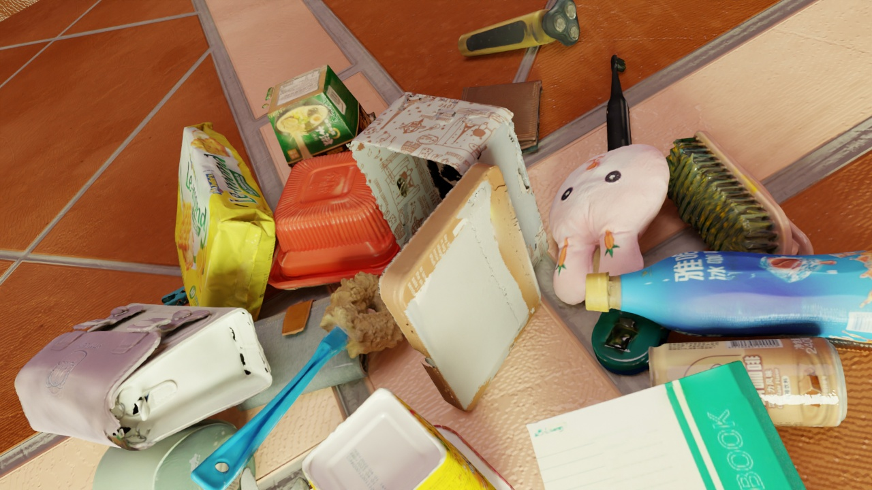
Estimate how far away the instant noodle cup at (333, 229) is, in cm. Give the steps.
Opposite edges: (333, 153), (333, 282)
Actual span across the line of sight ≈ 14.5 cm
Apparent span = 282 − 153 = 129 px
Focal length ≈ 630 px
Distance from the camera = focal length × actual span ÷ apparent span = 630 × 14.5 ÷ 129 = 70.8 cm
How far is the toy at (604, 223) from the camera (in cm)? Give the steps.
Opposite edges: (627, 145), (574, 304)
Actual span across the line of sight ≈ 15.2 cm
Apparent span = √((627 − 574)² + (304 − 145)²) = 168 px
Distance from the camera = focal length × actual span ÷ apparent span = 630 × 15.2 ÷ 168 = 57.0 cm
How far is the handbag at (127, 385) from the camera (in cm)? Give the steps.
Opposite edges: (25, 417), (254, 322)
Actual span across the line of sight ≈ 22.5 cm
Apparent span = √((254 − 25)² + (417 − 322)²) = 248 px
Distance from the camera = focal length × actual span ÷ apparent span = 630 × 22.5 ÷ 248 = 57.2 cm
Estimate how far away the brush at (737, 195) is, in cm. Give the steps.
Opposite edges: (678, 139), (787, 254)
Actual span across the line of sight ≈ 13.6 cm
Apparent span = √((787 − 678)² + (254 − 139)²) = 158 px
Distance from the camera = focal length × actual span ÷ apparent span = 630 × 13.6 ÷ 158 = 54.2 cm
